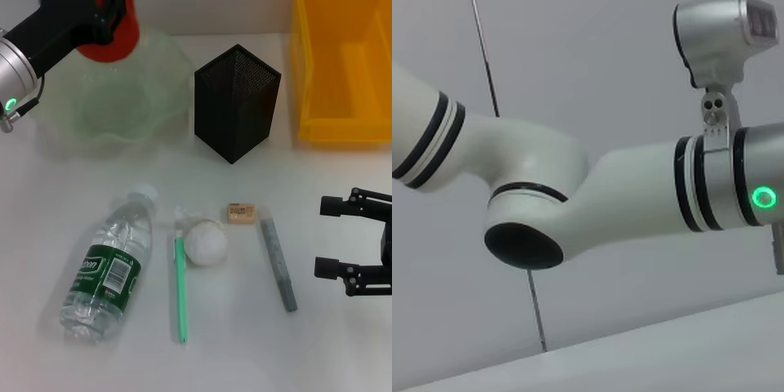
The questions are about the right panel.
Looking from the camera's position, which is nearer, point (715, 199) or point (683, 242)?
point (715, 199)

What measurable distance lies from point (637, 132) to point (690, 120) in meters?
0.060

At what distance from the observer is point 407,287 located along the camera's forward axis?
0.850 metres

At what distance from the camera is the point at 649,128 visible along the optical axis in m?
0.878

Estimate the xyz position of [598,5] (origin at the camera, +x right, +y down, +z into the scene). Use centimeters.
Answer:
(1.1, -19.3, 84.9)

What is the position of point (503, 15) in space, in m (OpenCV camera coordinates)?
(-0.083, -0.177, 0.832)

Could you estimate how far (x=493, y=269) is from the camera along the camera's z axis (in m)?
0.869

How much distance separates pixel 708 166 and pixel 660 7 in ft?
1.469

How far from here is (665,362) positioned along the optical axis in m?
0.777

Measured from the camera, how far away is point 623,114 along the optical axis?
2.855ft

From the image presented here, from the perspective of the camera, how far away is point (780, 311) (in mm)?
869

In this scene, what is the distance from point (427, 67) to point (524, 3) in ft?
0.371

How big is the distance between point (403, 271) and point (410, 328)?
5.8 centimetres

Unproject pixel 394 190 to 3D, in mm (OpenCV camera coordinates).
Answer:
(-190, -5, 837)

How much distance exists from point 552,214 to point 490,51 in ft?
1.226

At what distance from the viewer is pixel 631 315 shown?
906 millimetres

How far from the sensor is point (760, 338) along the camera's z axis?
0.793 m

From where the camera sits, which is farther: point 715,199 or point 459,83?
point 459,83

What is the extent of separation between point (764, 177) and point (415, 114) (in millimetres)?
210

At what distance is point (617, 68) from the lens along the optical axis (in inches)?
33.93
